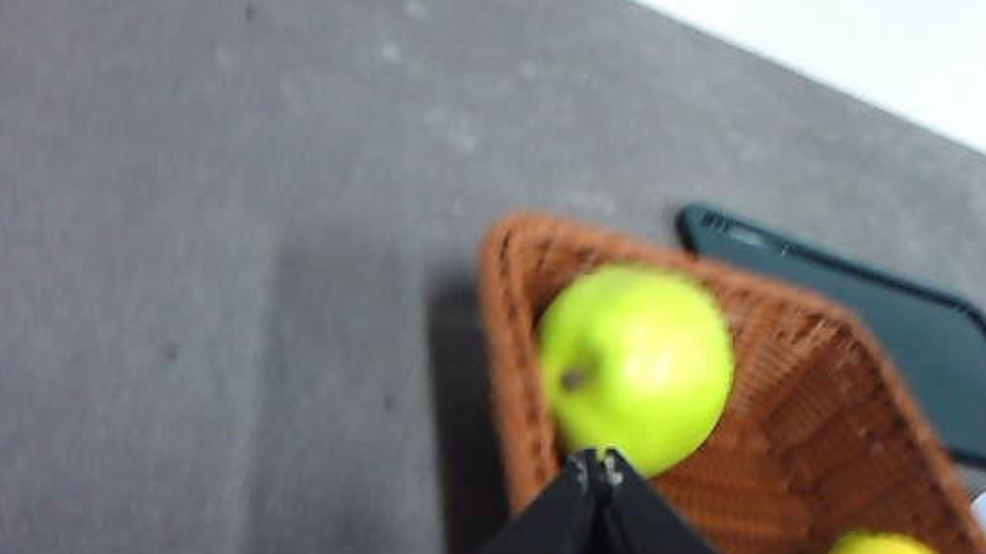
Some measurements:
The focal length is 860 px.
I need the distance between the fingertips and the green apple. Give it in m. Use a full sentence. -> Right now, the green apple is 0.155 m from the gripper tips.
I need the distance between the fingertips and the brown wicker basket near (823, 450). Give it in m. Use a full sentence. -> Right now, the brown wicker basket is 0.275 m from the gripper tips.
